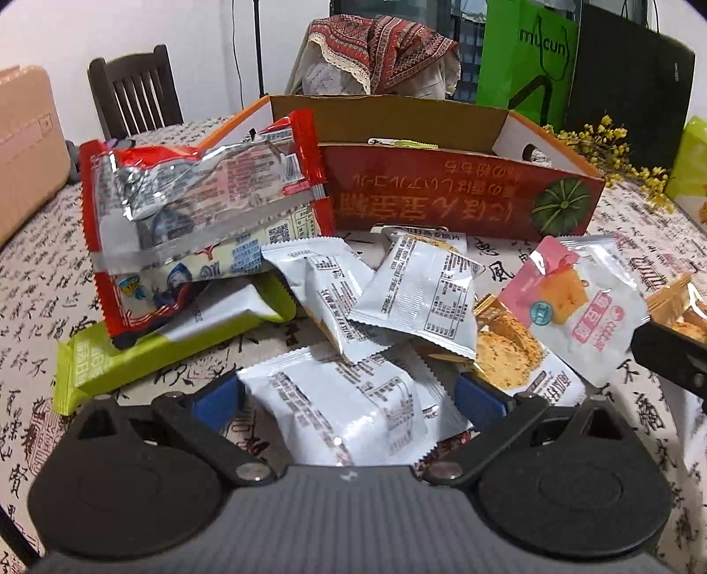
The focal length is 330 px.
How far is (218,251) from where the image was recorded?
14.8 cm

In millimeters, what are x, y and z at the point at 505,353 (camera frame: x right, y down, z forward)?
(75, 29, 147)

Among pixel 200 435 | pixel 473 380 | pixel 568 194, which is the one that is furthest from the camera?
pixel 568 194

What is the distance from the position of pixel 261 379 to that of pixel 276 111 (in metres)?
0.377

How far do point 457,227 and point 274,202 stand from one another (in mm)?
146

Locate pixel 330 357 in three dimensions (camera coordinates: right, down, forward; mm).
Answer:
(-9, 28, 144)

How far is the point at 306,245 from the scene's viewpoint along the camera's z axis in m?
0.180

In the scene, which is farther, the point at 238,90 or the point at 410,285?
the point at 238,90

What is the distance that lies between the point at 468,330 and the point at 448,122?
348 mm

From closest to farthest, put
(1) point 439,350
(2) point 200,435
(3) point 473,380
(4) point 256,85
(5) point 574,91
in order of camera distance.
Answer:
(2) point 200,435, (3) point 473,380, (1) point 439,350, (5) point 574,91, (4) point 256,85

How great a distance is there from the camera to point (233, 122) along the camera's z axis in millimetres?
270

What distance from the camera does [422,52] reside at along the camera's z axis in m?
0.877

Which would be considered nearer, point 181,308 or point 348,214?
point 181,308

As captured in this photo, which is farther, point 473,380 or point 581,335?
point 581,335

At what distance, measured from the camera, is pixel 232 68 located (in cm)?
137.3

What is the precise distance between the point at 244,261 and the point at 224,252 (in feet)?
0.046

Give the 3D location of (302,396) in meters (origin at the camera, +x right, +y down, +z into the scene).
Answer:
(-0.019, 0.040, 0.123)

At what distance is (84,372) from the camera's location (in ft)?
0.418

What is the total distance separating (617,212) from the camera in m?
0.316

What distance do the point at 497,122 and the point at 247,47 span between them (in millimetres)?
1526

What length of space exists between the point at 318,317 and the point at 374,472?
3.91 inches

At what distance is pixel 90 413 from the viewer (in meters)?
0.067

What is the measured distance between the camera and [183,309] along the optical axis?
15.8 centimetres
